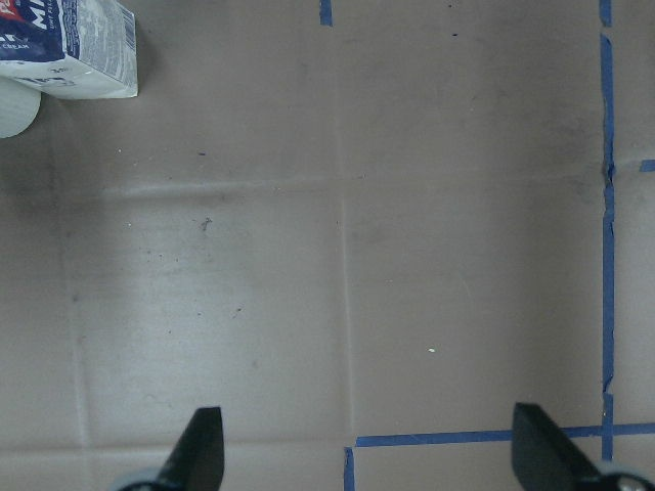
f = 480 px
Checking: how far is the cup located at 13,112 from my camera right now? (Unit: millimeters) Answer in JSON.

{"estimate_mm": 392}

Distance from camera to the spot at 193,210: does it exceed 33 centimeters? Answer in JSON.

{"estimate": true}

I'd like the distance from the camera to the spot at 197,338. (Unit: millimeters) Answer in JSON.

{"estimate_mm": 436}

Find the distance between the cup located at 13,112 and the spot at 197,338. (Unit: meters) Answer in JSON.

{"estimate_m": 0.24}

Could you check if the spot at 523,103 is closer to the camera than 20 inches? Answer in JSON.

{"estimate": true}

